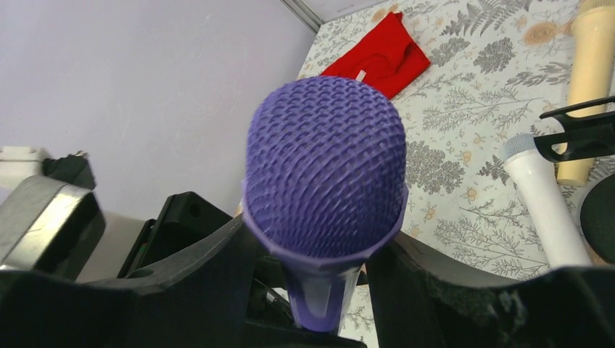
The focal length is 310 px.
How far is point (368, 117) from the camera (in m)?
0.08
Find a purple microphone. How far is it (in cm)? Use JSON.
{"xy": [325, 191], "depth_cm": 7.7}
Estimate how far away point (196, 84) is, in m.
0.78
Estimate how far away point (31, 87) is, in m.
0.59
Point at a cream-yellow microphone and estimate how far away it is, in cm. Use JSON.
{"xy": [595, 22], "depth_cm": 35.5}
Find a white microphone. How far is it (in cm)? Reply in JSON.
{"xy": [530, 170], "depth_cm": 34.3}
